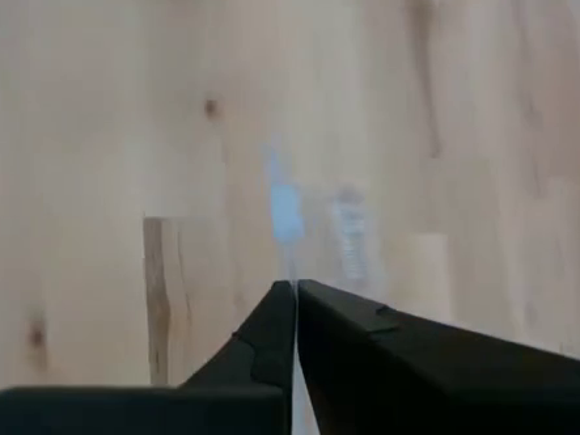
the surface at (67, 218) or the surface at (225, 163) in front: The surface at (67, 218).
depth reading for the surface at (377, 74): 10 in.
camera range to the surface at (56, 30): 8 in.
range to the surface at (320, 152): 10 in.
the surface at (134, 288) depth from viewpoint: 8 in.
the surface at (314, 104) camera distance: 10 in.
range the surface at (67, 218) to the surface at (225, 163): 3 in.
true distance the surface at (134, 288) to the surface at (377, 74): 7 in.
